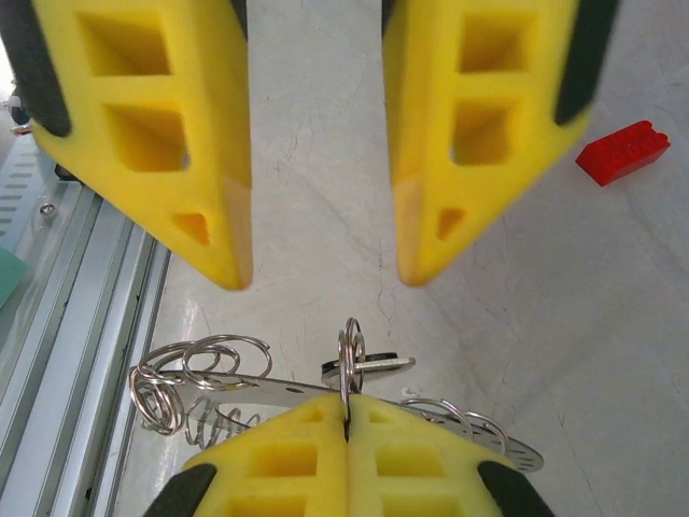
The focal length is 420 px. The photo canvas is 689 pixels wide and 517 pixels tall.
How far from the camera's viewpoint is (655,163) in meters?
0.35

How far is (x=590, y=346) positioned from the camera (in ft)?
0.90

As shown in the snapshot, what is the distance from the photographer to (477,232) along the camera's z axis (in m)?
0.07

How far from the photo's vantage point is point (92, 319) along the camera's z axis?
27.8 cm

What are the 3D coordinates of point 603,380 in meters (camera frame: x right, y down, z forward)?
(0.166, 0.076, 0.264)

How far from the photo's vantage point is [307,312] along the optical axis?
0.28 meters

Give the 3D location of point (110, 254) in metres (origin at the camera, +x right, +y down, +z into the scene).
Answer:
(-0.164, -0.004, 0.302)

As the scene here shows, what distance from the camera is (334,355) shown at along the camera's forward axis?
26.9 cm

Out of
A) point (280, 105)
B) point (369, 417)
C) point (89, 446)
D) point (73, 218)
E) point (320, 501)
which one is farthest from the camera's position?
point (280, 105)

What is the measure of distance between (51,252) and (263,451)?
0.30m

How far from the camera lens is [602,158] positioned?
332 mm

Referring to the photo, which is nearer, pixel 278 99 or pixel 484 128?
pixel 484 128

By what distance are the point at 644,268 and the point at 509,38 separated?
12.41 inches

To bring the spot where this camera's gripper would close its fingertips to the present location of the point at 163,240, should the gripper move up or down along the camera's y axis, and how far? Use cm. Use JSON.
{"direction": "up", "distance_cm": 3.8}

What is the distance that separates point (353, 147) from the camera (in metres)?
0.36

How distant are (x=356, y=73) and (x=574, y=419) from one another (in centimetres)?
33.7

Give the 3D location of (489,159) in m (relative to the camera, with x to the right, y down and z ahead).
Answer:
(0.025, -0.017, 0.071)

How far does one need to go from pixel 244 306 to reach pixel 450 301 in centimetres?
13.9

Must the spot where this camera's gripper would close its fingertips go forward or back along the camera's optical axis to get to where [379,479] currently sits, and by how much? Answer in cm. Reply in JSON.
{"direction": "back", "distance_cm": 3.3}

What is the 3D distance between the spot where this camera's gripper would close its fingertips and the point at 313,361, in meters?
0.18

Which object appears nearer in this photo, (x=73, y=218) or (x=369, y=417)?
(x=369, y=417)

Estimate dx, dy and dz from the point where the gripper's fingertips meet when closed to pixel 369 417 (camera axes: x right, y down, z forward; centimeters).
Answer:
(0.4, -0.5, -1.2)

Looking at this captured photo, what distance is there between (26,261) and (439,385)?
11.64 inches

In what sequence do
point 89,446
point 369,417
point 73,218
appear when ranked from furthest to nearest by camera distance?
point 73,218
point 89,446
point 369,417

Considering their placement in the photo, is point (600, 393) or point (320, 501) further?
point (600, 393)

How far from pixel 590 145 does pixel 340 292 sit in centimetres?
23.5

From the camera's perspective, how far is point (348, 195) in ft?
1.09
